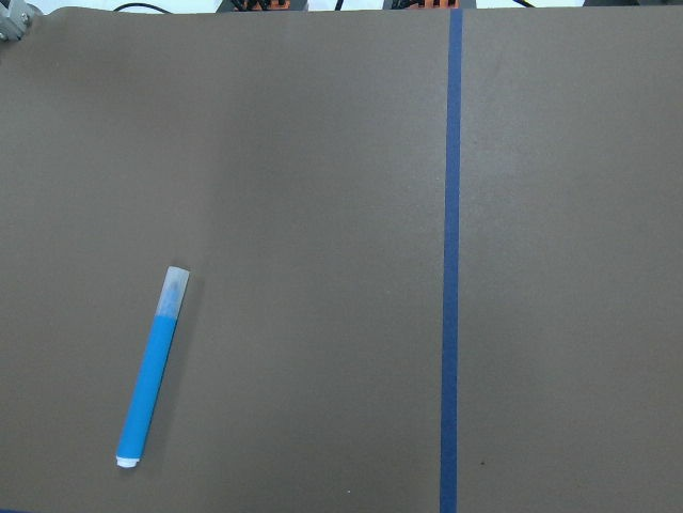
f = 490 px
Prompt: Estimate the true distance between the surface at 157,218 and the surface at 668,149.
Options: 604 mm | 964 mm | 378 mm | 1539 mm
Response: 378 mm

Prompt: What's the depth of the surface at 9,107 in this frame?
Options: 895 mm | 416 mm
Response: 416 mm

Prompt: What's the depth of the surface at 42,49 in this frame?
Options: 429 mm | 229 mm
Response: 429 mm

Prompt: What's the distance to the surface at 370,360 from the camera position?
Options: 213 mm | 329 mm | 509 mm | 788 mm
Response: 329 mm

